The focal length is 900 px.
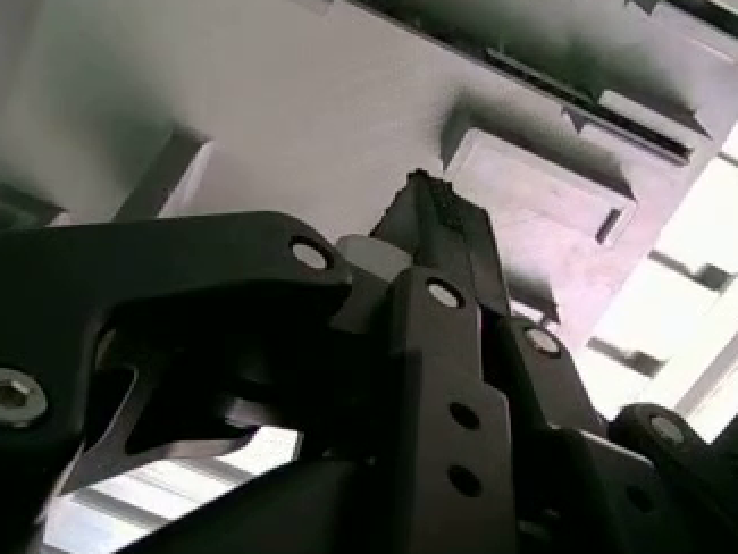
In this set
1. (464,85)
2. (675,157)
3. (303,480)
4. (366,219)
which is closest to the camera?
(303,480)

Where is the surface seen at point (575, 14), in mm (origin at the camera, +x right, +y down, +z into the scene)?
(59, -74, 256)

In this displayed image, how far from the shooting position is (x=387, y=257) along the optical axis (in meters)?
0.141

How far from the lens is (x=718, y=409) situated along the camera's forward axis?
0.326 m

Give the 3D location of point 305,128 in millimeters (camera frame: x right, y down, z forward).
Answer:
(-19, -45, 276)

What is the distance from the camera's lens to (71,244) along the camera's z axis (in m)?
0.098

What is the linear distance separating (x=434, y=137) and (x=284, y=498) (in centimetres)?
20.4

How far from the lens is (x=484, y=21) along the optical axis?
25.8 cm

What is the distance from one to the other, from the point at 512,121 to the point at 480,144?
1.6cm

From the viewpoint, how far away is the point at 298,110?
27.3cm

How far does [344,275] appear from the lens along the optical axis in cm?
12.0

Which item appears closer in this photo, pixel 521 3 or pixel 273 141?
pixel 521 3

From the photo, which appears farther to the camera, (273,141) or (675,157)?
(273,141)

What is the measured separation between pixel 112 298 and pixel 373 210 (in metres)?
0.198

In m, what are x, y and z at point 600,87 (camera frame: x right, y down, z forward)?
(0.068, -0.056, 0.266)

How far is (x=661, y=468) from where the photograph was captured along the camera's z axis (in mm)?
117

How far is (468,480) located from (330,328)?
3.5cm

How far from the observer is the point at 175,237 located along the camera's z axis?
0.354 feet

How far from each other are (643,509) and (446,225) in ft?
0.226

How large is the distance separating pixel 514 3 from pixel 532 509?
0.186 metres

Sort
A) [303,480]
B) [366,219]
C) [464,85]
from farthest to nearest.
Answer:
1. [366,219]
2. [464,85]
3. [303,480]

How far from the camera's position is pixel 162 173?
0.841 feet

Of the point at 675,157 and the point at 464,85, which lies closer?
the point at 675,157
